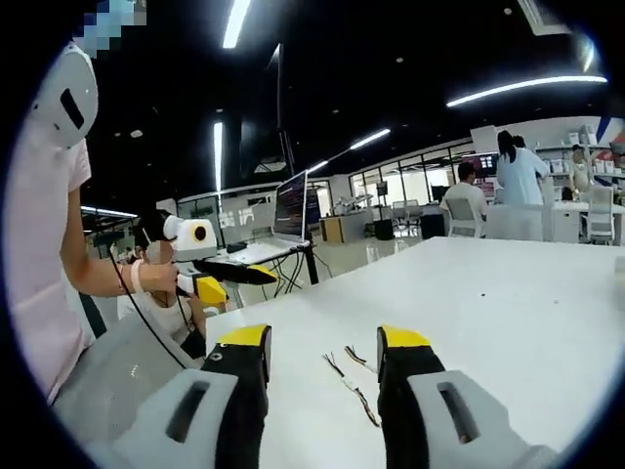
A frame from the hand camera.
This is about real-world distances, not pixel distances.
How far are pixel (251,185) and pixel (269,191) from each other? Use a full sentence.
Measured point to point, pixel (251,185) and pixel (269,191) are 51 centimetres apart.
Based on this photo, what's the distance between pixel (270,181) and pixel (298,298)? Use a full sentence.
The distance from pixel (270,181) to pixel (298,298) is 513 centimetres.
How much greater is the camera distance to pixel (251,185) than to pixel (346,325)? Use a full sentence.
Behind pixel (346,325), at a greater camera distance, sits pixel (251,185), by 475 centimetres.
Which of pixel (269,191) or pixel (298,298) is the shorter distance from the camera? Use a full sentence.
Of pixel (269,191) and pixel (298,298), nearest the camera position is pixel (298,298).
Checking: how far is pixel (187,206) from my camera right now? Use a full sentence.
Relative to the camera, pixel (187,206) sits at a depth of 462 centimetres.
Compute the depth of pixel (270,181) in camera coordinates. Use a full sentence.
Relative to the camera, pixel (270,181) sits at a depth of 530 centimetres.
